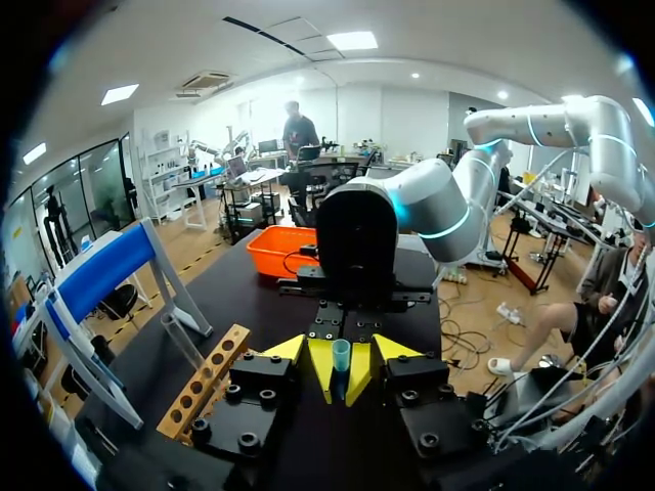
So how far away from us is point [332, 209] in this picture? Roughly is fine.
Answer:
approximately 0.17 meters
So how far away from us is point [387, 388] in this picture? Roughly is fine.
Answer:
approximately 0.07 meters
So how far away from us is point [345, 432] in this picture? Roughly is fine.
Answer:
approximately 0.25 meters
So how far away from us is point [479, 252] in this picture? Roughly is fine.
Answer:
approximately 1.98 meters
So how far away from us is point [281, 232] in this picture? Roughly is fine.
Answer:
approximately 0.66 meters
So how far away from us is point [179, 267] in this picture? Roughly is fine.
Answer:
approximately 1.96 meters
